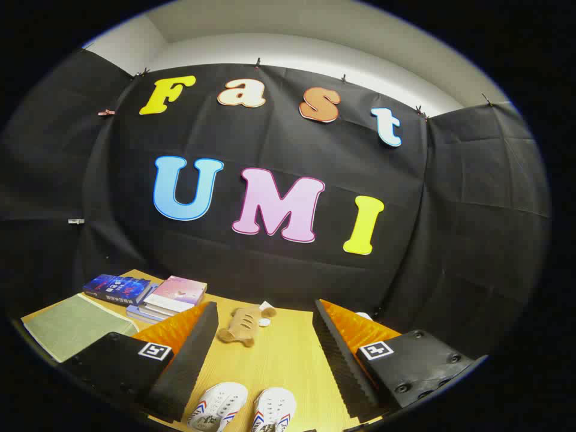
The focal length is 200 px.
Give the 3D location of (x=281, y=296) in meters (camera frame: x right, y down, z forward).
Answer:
(-0.023, 0.429, 0.852)

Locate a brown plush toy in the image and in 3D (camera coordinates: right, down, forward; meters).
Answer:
(243,326), at (-0.127, 0.381, 0.496)

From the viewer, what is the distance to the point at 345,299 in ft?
2.936

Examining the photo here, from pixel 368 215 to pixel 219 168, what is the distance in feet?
2.433

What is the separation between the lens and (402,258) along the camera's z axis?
945 millimetres

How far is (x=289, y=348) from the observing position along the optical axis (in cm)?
48.3

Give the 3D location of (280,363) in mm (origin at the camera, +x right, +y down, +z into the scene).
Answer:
(-7, 475, 404)

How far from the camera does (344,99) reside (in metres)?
0.919

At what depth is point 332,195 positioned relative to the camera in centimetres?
88.5

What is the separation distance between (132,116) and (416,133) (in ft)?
5.885

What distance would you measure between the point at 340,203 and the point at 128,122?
4.432 ft

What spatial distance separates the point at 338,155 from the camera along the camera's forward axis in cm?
89.7

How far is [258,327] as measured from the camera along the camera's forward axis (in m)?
0.537

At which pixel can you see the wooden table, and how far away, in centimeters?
[288,354], 45.3 centimeters

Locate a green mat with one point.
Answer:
[72, 327]

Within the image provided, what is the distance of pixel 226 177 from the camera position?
83.2cm

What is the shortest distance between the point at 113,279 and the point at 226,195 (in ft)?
2.198
